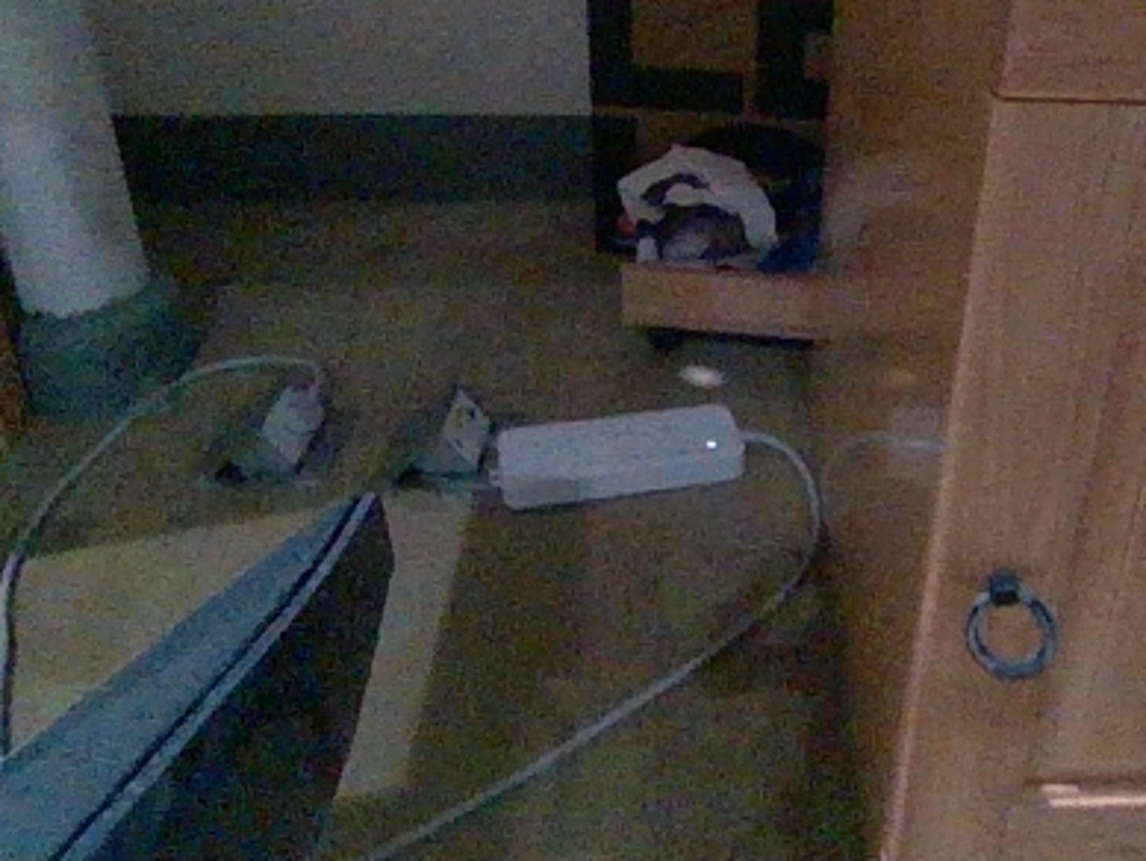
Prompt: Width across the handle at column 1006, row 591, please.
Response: I'd put it at 4.6 cm.

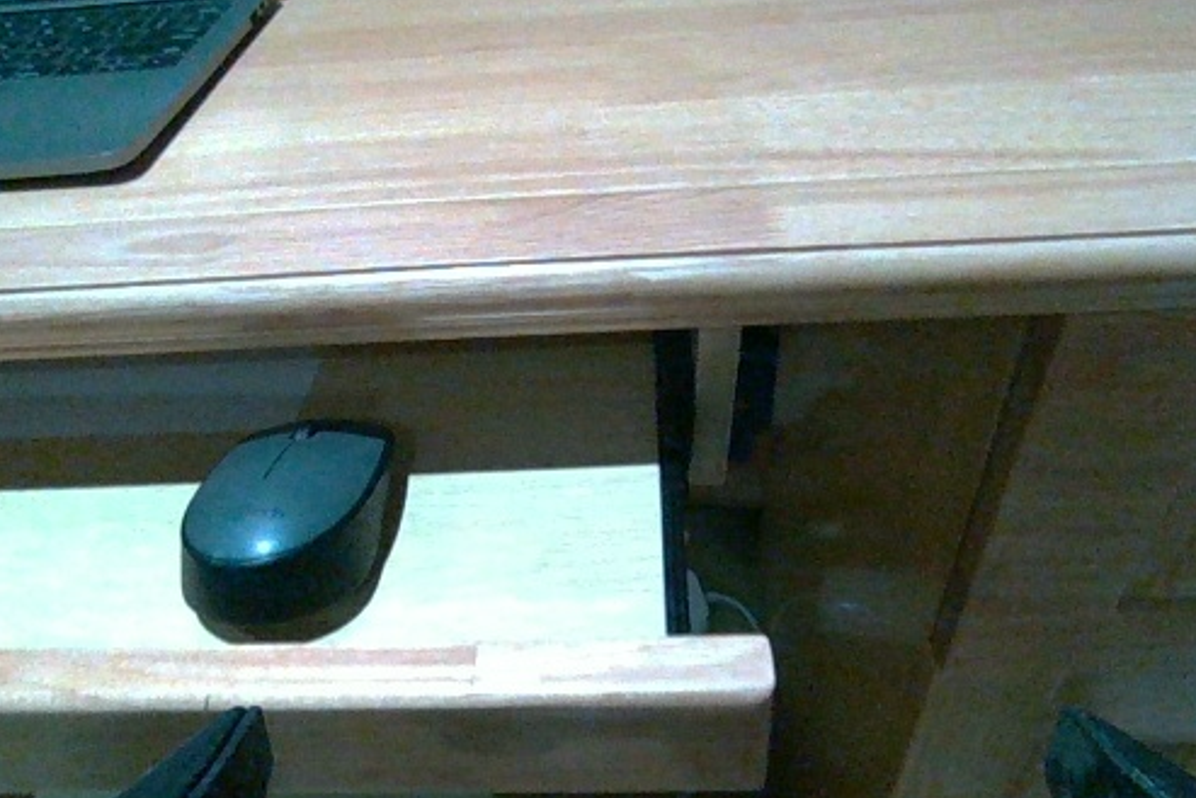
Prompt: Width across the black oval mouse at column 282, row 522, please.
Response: I'd put it at 5.9 cm.

